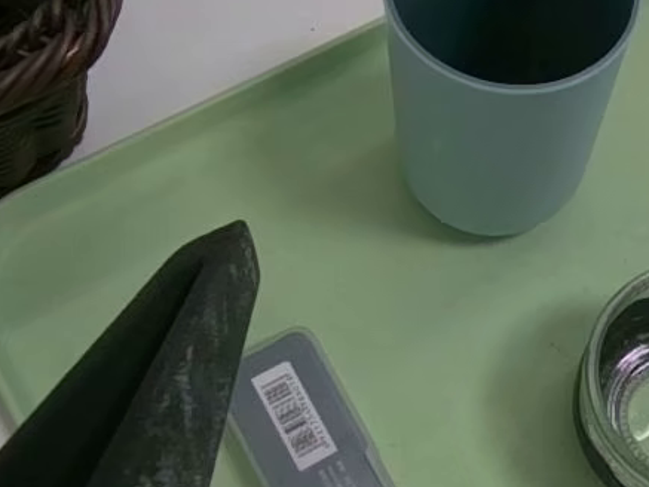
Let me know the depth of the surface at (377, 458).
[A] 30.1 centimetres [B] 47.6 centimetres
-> A
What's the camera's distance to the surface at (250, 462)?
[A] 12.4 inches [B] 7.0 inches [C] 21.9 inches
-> A
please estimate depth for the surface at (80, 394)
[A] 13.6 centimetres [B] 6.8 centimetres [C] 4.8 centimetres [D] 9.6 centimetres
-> D
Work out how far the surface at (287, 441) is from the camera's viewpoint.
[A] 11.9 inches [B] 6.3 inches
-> A
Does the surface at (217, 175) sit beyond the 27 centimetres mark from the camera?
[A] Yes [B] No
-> A
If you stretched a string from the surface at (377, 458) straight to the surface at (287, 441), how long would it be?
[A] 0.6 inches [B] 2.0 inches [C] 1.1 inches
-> C
